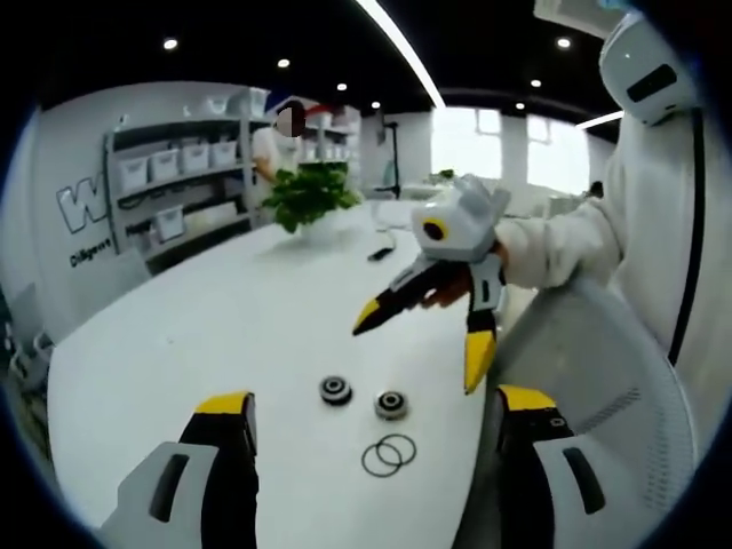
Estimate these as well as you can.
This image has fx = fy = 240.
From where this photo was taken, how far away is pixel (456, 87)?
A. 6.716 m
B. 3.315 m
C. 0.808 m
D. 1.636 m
B
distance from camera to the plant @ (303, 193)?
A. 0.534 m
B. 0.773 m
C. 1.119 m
B
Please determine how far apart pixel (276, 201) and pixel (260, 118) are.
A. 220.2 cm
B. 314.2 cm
A
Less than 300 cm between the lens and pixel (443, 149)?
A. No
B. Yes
A
